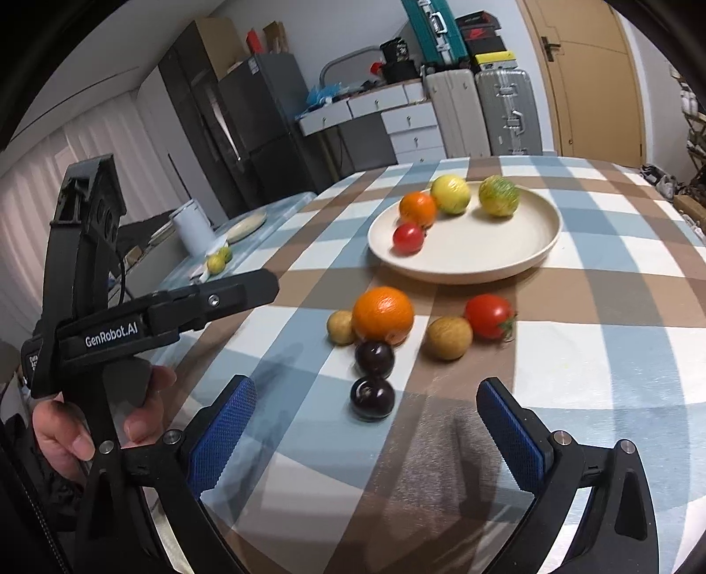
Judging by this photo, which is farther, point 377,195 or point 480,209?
point 377,195

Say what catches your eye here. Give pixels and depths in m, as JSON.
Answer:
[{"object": "white cup", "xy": [192, 230], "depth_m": 0.938}, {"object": "tomato", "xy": [489, 316], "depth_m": 0.151}, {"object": "cream plate", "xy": [508, 252], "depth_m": 0.218}]

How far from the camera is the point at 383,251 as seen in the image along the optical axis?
0.264 metres

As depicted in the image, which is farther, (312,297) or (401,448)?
(312,297)

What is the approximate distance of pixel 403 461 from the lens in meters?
0.125

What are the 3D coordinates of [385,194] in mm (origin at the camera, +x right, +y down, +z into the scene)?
(36, -193, 441)

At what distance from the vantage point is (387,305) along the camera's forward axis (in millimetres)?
166

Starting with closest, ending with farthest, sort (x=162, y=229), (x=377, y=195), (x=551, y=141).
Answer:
(x=377, y=195) → (x=162, y=229) → (x=551, y=141)

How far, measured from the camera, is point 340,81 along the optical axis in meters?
1.707

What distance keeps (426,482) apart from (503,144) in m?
1.853

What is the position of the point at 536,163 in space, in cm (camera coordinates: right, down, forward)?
(32.6, -27.0, 38.4)

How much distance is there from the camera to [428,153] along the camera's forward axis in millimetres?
1603

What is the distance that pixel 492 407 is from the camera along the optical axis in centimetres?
9.4

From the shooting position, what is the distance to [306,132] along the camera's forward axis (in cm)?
171.6

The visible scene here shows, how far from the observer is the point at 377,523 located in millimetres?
102

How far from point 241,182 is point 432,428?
9.572 feet

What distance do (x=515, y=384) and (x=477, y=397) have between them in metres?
0.044

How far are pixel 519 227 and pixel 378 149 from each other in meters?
2.281
